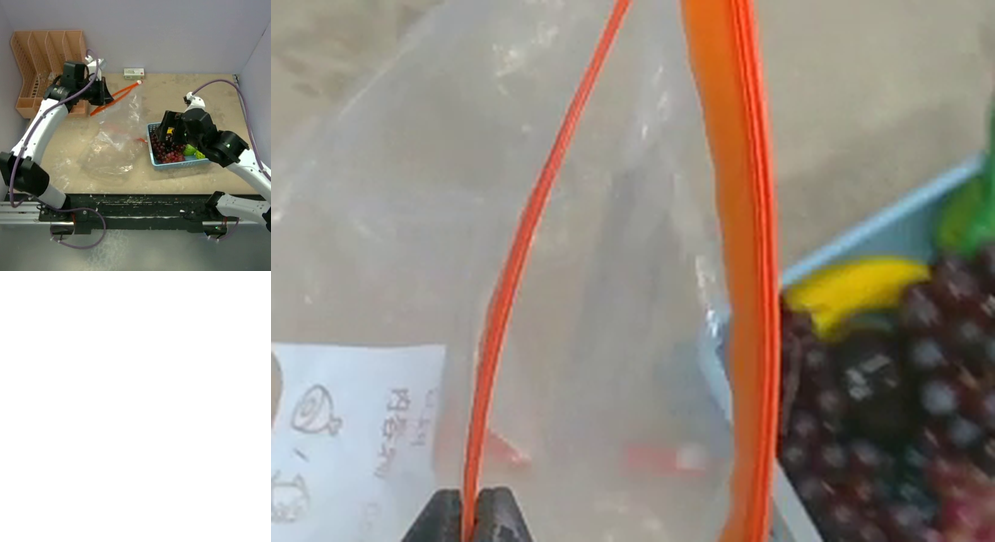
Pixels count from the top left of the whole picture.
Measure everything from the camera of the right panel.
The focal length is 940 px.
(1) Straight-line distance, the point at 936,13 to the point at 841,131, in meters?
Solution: I'd say 0.123 meters.
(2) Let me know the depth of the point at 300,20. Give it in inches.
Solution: About 19.3 inches from the camera.
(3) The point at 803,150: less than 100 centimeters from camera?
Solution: Yes
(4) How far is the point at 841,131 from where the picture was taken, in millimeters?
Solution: 606 millimeters from the camera.
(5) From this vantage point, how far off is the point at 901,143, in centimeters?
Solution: 62.2 centimeters.
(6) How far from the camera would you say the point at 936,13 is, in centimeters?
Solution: Approximately 66.1 centimeters.
